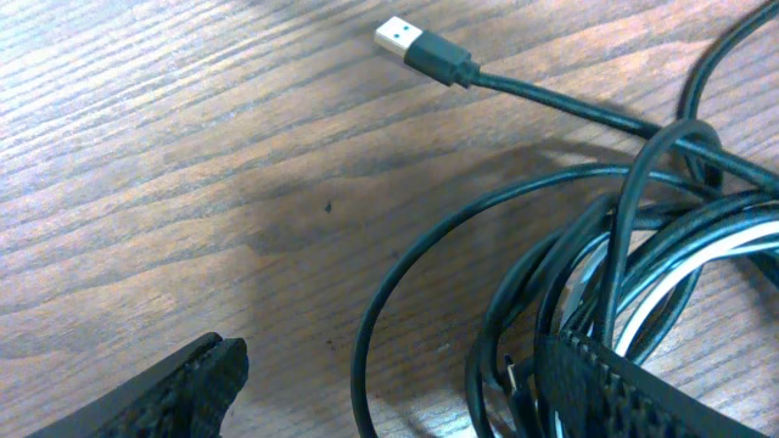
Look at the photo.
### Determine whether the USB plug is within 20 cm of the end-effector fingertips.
Yes.

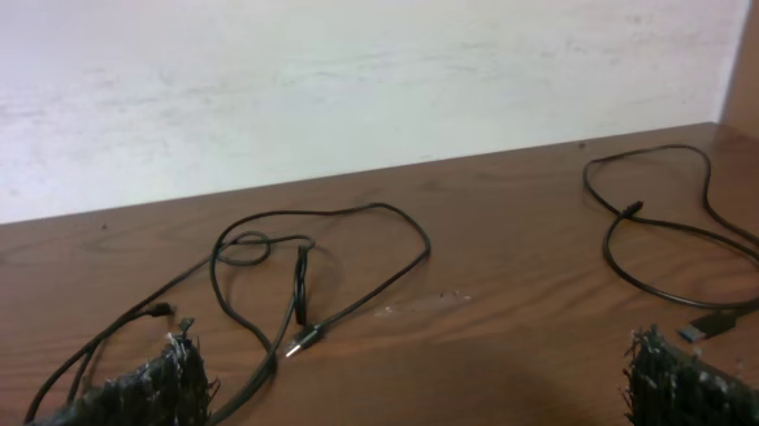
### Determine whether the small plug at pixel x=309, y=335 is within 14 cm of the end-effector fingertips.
No.

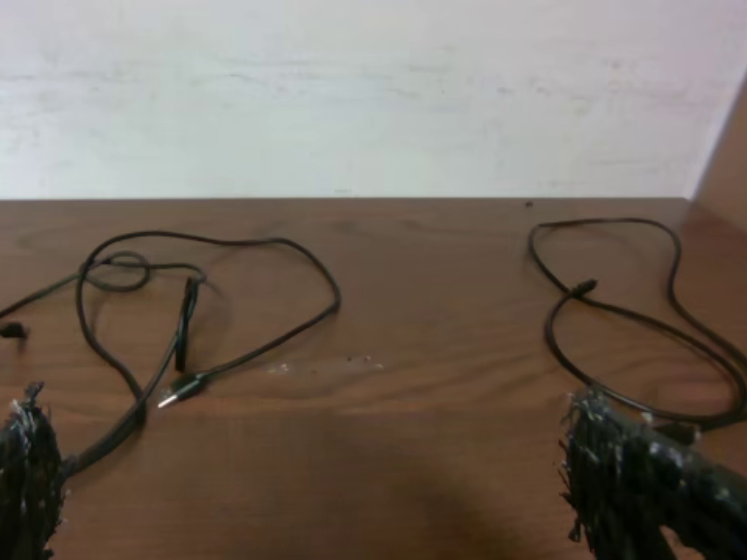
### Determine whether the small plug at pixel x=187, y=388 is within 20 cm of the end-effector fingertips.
No.

